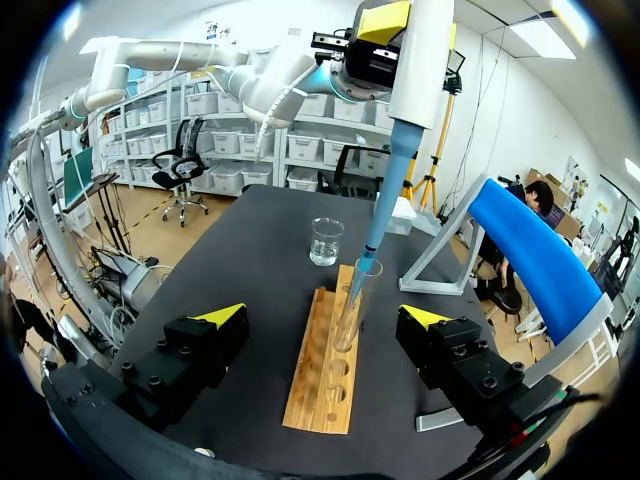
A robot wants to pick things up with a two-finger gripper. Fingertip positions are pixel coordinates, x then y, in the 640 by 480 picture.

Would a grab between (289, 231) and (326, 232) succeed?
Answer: No

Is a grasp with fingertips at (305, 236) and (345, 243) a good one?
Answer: Yes

